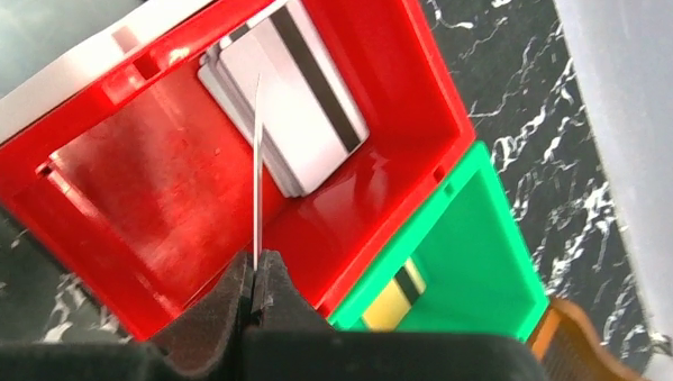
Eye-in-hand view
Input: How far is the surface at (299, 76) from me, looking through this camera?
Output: 25.2 cm.
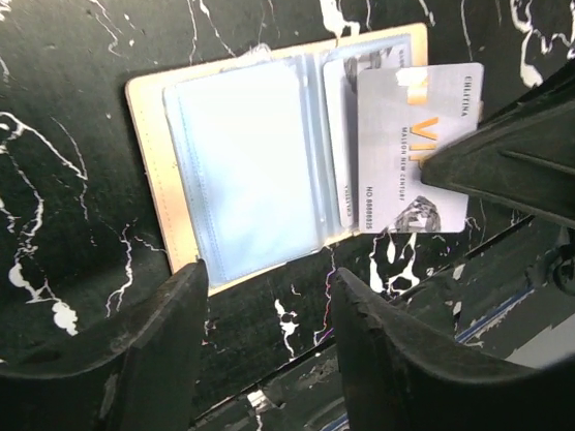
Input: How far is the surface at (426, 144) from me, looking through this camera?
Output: 21.4 cm.
